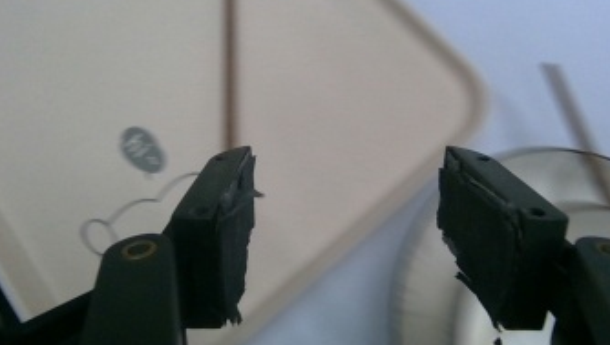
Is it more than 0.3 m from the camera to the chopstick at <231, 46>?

No.

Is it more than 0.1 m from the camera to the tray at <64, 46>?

Yes.

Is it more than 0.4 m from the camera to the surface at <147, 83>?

No.

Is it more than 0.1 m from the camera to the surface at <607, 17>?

Yes.

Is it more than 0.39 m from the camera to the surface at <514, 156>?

No.

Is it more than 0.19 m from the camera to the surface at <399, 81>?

Yes.

